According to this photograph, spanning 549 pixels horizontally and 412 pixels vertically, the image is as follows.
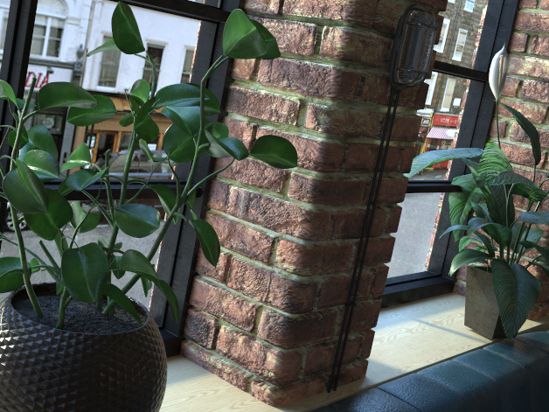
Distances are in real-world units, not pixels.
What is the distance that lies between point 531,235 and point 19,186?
1634 millimetres

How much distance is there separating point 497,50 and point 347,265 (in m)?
1.20

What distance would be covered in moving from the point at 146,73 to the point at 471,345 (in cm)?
114

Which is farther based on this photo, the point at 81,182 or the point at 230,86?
the point at 230,86

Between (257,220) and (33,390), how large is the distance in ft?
1.89

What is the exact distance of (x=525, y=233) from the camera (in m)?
2.11

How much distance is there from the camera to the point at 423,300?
2.36 metres

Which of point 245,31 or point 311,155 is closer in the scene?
point 245,31

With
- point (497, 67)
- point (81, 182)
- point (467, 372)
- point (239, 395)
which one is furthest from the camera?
point (497, 67)

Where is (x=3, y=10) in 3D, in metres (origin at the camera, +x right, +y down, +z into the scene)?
(-0.40, -0.29, 1.10)

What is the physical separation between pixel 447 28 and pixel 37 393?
5.22 feet

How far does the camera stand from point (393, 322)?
208 cm

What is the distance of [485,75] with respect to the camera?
233cm

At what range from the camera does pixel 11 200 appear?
2.83ft

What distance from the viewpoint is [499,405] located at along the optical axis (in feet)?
5.93

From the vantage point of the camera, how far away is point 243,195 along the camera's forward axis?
1450mm

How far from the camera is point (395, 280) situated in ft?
7.55

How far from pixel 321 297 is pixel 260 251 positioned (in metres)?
0.14

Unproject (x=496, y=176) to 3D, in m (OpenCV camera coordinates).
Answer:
(0.48, -0.07, 1.74)

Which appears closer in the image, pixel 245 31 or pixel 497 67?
pixel 245 31

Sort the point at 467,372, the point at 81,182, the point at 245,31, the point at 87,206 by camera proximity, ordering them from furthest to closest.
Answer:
the point at 467,372, the point at 87,206, the point at 81,182, the point at 245,31

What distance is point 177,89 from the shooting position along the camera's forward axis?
3.43 feet

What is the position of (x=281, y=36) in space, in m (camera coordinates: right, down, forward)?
(0.01, -0.31, 1.38)
